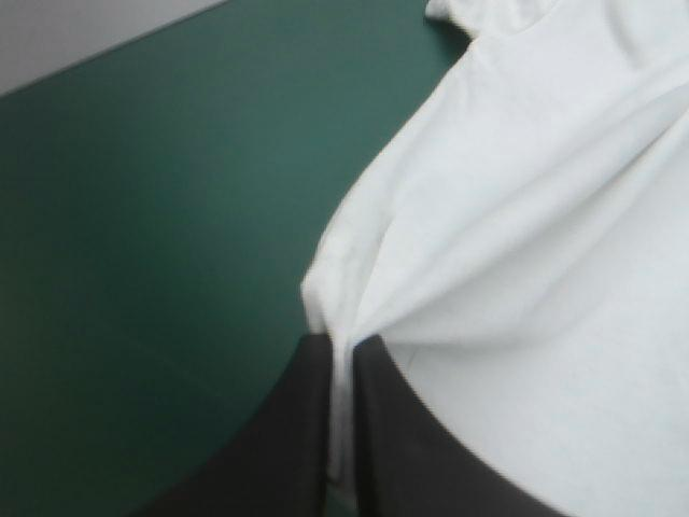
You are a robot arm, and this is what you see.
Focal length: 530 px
Compute the depth of the point at 37,317 in camera coordinates. Use centimeters. Reply in plain English.
From the viewpoint of this photo, the point at 37,317 is 38.6 cm away.
I want the depth gap: how far behind the point at 194,305 is the point at 335,22 in centimeters? Reply in plain English.
In this image, the point at 335,22 is behind the point at 194,305 by roughly 6.3 cm.
From the viewpoint of this shot, is the point at 298,61 under 70 cm away?
Yes
Where along the depth axis is the point at 225,147, counting from the camera in centimeters? Reply in plain English.
The point at 225,147 has a depth from the camera of 42.2 cm.
